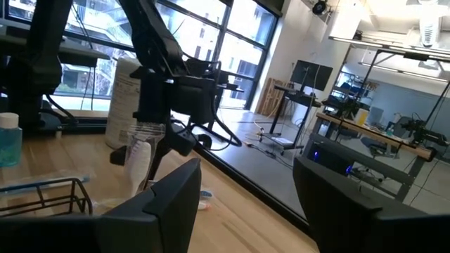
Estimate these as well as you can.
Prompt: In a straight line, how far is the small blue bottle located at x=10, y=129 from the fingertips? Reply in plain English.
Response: About 45.0 cm straight-line.

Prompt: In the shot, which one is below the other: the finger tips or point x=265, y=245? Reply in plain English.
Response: Point x=265, y=245 appears below the finger tips in the shot.

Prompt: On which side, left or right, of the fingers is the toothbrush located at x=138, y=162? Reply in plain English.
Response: Going by the photo, left.

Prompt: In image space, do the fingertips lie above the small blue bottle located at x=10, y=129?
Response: No.

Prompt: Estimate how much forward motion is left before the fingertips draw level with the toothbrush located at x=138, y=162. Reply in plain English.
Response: Estimated 19.6 cm.

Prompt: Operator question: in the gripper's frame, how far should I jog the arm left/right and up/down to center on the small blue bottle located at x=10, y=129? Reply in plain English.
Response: Move 36.9 cm to the left and 7.9 cm down.

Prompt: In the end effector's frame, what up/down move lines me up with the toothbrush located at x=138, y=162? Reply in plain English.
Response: The up/down offset of the toothbrush located at x=138, y=162 from the tool axis, in the gripper's own frame, is 11.1 cm down.

